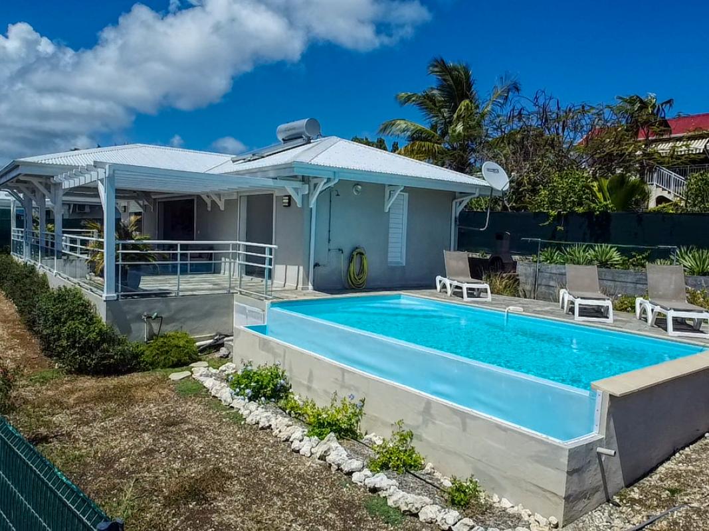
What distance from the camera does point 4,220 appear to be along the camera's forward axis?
25.6 metres

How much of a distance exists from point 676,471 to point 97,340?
8.20 m

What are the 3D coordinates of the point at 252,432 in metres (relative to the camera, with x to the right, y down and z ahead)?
(-1.21, 1.99, 6.12)

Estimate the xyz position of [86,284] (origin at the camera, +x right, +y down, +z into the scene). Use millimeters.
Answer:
(-5489, 388, 10555)

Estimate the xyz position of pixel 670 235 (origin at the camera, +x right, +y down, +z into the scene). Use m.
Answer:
(7.93, -0.76, 12.93)

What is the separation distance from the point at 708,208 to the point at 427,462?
47.9 feet

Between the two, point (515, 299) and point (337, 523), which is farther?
point (515, 299)

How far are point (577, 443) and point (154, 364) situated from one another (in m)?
7.12

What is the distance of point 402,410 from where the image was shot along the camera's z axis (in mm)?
5637

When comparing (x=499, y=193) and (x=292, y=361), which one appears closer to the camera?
(x=292, y=361)

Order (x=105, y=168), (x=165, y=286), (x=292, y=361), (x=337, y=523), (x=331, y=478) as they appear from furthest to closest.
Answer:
1. (x=165, y=286)
2. (x=105, y=168)
3. (x=292, y=361)
4. (x=331, y=478)
5. (x=337, y=523)

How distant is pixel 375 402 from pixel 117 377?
472 cm

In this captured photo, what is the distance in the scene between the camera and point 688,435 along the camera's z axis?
5.80 m

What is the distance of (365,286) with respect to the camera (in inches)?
518

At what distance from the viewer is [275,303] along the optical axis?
980 cm

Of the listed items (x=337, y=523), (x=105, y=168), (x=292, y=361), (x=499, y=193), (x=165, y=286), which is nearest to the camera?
(x=337, y=523)

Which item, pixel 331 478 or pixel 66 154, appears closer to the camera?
pixel 331 478

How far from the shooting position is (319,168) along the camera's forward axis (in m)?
11.0

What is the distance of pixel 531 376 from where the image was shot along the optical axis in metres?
5.33

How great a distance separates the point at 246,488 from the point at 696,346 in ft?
22.7

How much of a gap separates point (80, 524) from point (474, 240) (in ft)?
49.5

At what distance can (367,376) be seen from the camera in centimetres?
616

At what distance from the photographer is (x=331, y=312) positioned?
35.4 ft
